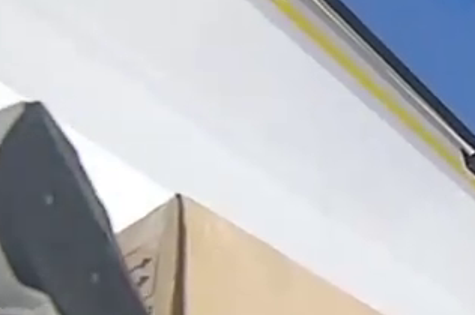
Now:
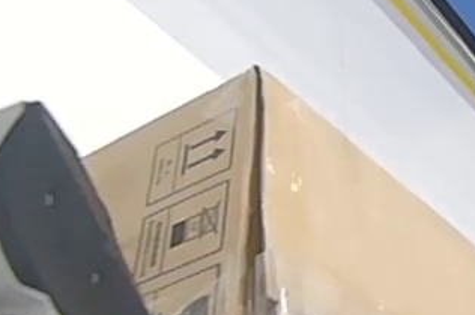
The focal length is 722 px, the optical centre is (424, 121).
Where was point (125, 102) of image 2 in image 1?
hidden
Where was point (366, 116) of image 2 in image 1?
[350, 202]
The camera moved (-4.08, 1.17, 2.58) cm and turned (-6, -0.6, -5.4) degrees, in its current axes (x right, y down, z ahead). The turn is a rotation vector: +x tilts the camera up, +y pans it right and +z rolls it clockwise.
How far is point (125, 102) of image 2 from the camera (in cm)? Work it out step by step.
In image 1: hidden, so can't triangulate
Estimated depth ≈ 47.2 cm
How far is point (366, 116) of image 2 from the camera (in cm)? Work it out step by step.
In image 1: (350, 202)
Lens distortion: small
Without the rotation = (350, 202) rotated by (6, 0.6, 5.4) degrees = (354, 119)
Parallax in x = 354 - 366 = -12 px
Pixels from centre = 354 - 424 = -70 px
Depth = (focal length * move right - pixels from centre * move ahead) / parallax = (722 * (-4.08) - (-70) * 2.58) / (-12) = (-2945.76 - (-180.6)) / (-12) = -2765.16 / (-12) = 230.4 cm
